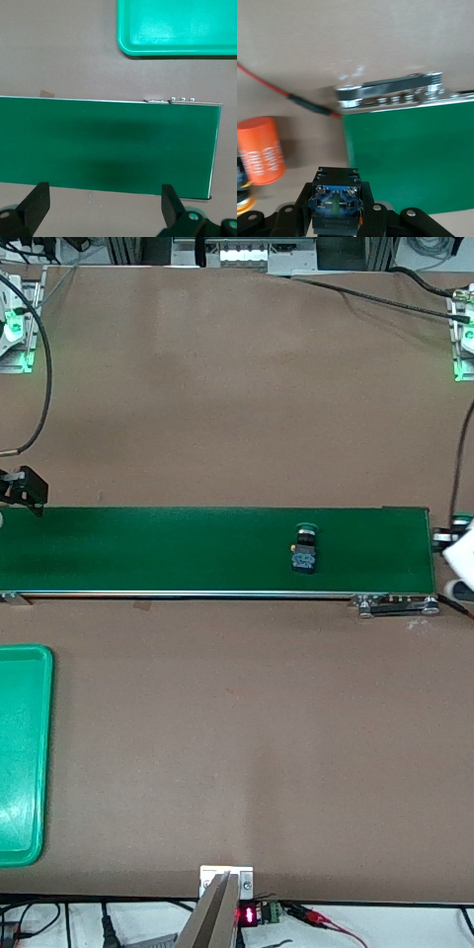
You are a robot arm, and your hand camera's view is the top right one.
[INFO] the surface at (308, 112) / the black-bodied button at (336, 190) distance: 6.2 in
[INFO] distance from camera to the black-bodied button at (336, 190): 5.0 in
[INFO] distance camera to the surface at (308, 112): 10.4 in
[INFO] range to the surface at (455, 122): 8.2 in
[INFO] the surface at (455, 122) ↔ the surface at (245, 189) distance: 11.7 in
